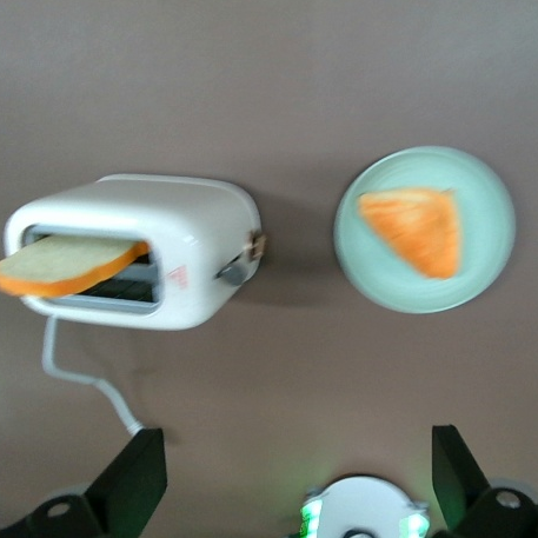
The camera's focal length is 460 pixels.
* **the plate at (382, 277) left/right of gripper:** right
* **fingertips to the plate along approach axis (millimetres):** 418
